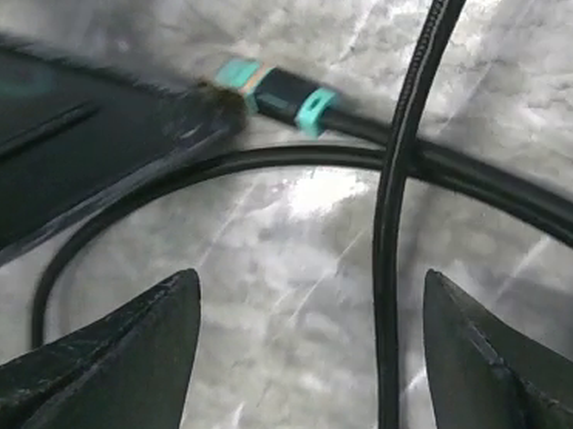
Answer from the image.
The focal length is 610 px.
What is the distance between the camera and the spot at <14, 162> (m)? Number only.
0.157
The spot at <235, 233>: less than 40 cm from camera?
yep
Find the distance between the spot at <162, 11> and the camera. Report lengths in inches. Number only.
7.5
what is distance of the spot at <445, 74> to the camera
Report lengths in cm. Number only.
15.4
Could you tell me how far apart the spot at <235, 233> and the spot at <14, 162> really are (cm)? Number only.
6.8
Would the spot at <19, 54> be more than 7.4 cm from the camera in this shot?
yep
